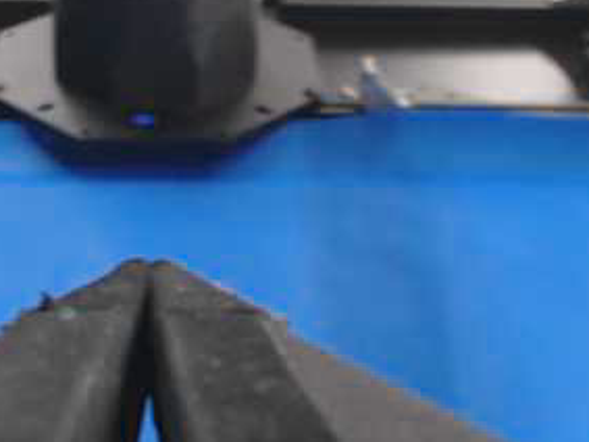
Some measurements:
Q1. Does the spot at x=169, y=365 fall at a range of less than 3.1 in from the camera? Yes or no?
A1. no

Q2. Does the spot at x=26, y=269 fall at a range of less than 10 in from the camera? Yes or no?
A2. no

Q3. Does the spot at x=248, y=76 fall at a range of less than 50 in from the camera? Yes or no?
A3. yes

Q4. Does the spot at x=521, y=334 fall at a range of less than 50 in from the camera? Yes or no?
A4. yes

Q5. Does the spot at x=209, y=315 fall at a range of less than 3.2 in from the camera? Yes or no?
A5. no

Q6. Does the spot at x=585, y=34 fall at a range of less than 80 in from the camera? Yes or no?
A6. yes

